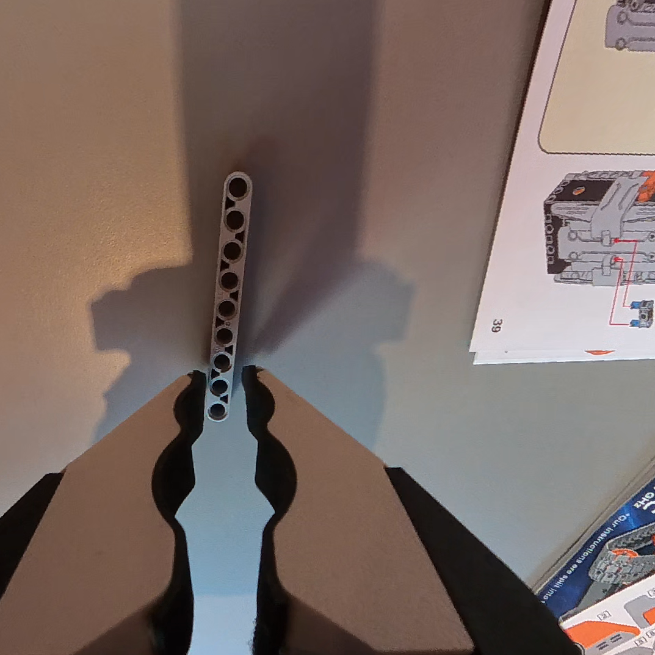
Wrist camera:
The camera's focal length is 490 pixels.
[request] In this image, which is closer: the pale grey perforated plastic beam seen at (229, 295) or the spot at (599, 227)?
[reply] Of the pale grey perforated plastic beam seen at (229, 295) and the spot at (599, 227), the camera is closer to the pale grey perforated plastic beam seen at (229, 295).
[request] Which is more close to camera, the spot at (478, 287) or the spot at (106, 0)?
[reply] Of the spot at (478, 287) and the spot at (106, 0), the shallower in depth is the spot at (106, 0).
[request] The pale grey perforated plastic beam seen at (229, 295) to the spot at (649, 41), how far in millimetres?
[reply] The vector from the pale grey perforated plastic beam seen at (229, 295) to the spot at (649, 41) has a length of 122 millimeters.
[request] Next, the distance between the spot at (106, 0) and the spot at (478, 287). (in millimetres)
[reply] The Euclidean distance from the spot at (106, 0) to the spot at (478, 287) measures 125 millimeters.
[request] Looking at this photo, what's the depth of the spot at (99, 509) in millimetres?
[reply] The camera is separated from the spot at (99, 509) by 76 millimeters.
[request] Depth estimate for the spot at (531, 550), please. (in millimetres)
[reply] The estimated depth of the spot at (531, 550) from the camera is 201 millimeters.
